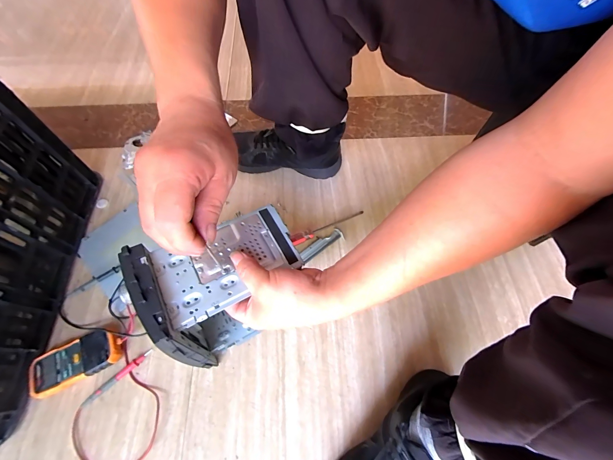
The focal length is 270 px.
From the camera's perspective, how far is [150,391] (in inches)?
16.10

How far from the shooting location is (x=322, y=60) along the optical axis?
0.986 ft

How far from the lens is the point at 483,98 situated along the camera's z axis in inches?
13.55

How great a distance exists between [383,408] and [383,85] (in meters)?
0.75

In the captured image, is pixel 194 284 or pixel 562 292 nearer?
pixel 194 284

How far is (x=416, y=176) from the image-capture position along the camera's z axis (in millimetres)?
583

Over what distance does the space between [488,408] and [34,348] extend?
23.51 inches

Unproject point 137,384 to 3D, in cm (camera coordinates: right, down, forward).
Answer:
(-26.1, 23.7, 41.6)

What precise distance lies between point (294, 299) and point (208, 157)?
0.15 m

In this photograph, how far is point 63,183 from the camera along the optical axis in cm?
50.4

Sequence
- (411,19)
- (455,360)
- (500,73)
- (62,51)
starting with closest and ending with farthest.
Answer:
1. (411,19)
2. (500,73)
3. (455,360)
4. (62,51)

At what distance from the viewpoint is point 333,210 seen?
557mm

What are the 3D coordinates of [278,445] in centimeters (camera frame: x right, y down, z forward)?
(-4.0, 30.7, 38.4)

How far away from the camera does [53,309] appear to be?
17.78 inches

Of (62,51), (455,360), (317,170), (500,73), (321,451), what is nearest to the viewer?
(500,73)

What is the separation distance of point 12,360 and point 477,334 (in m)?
0.73

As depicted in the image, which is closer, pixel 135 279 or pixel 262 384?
pixel 135 279

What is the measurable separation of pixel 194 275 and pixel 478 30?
37.7cm

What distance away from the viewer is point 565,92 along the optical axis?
0.17 m

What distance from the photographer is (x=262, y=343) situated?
0.44m

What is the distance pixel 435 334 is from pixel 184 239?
1.421ft

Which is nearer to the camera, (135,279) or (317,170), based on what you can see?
(135,279)

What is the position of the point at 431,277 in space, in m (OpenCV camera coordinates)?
(0.112, 0.042, 0.242)
